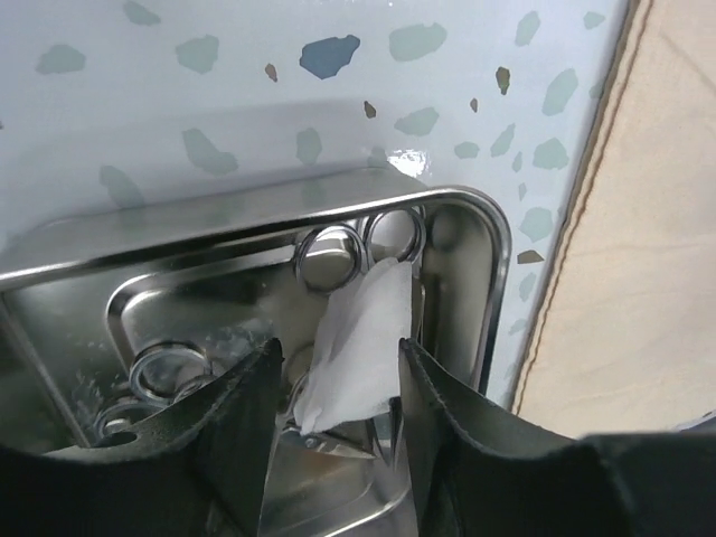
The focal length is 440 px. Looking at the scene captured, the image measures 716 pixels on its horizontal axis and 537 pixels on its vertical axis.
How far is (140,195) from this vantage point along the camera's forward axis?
13.1cm

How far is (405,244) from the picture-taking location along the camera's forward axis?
177 millimetres

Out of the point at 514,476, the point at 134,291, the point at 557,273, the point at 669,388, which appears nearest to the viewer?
the point at 514,476

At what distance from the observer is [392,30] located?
0.448 ft

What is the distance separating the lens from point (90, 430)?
0.528ft

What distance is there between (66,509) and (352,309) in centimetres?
11.3

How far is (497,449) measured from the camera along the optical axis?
62 millimetres

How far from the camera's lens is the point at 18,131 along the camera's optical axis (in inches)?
4.40

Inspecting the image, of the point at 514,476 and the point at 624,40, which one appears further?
the point at 624,40

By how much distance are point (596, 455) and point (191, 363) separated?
15.6 centimetres

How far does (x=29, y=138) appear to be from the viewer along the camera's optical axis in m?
0.113

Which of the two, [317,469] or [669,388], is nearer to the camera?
[317,469]

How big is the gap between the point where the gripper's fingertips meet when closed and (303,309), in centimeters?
3.1

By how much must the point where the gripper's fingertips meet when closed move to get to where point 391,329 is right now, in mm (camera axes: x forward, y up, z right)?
(16, 3, 18)

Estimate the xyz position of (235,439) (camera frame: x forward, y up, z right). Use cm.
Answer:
(9.1, -3.5, -2.7)

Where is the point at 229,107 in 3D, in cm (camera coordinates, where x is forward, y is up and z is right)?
(12.9, 4.9, -4.0)

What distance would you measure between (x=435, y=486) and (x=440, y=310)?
0.349 feet

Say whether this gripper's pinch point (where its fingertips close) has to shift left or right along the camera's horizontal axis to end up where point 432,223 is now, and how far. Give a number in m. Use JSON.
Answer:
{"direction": "right", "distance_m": 0.035}

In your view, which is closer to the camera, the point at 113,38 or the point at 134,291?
the point at 113,38

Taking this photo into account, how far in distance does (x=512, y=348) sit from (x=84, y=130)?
0.220 metres

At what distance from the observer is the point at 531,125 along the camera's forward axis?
0.576ft

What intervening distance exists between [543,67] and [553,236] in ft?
0.265

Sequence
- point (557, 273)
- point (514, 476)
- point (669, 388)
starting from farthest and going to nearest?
point (669, 388)
point (557, 273)
point (514, 476)

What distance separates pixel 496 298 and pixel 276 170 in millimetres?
85

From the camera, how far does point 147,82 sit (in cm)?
11.8

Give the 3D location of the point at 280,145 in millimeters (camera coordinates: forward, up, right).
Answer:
(140, 41, -27)

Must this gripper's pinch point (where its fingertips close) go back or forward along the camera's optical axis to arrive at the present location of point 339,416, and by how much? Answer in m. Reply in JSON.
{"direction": "forward", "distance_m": 0.022}
